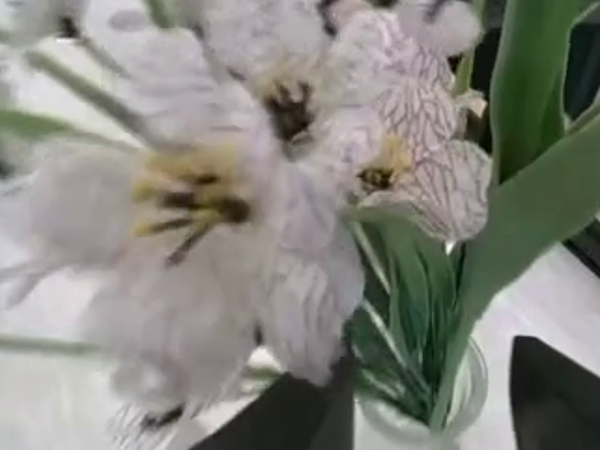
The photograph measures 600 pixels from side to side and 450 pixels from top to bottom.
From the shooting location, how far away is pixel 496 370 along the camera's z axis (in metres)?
0.321

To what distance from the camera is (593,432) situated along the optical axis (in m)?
0.066

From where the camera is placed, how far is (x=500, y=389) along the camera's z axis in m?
0.315

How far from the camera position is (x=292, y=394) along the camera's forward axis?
0.079m

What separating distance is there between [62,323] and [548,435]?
35.1 centimetres

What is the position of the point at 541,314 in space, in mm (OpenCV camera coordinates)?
(140, 52, 333)

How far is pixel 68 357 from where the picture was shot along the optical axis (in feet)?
1.211

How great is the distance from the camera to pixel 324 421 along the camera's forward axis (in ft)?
0.236

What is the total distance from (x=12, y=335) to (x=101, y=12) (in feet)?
0.921

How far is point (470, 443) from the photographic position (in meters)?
0.303

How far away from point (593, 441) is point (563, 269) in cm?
30.5

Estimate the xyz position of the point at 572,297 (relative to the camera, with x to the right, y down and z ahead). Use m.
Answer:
(0.160, 0.042, 0.335)

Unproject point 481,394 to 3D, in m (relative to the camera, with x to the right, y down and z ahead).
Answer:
(0.099, 0.093, 0.315)

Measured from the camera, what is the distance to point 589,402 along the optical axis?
0.073 metres

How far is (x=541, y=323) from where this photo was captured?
1.082ft
